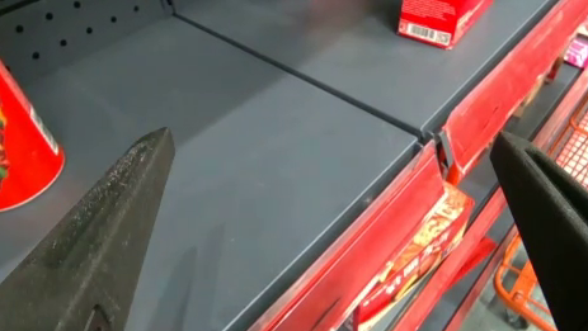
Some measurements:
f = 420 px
The grey shelf at column 274, row 150 lies at roughly 267mm from the camera.
Pixel column 247, row 159 and the grey shelf at column 274, row 150 are 19mm apart.
Comparing pixel column 229, row 50 with pixel column 89, row 171, the object at greater depth is pixel column 229, row 50.
The distance from pixel column 229, row 50 to pixel column 89, row 171 is 148mm.
The straight-line distance between pixel column 197, row 176 and pixel column 419, row 268 is 392mm.
Between pixel column 238, row 127 and pixel column 501, row 277, the one lying at greater depth is pixel column 501, row 277.
Pixel column 501, row 277 lies at a distance from pixel column 238, row 127 of about 904mm.
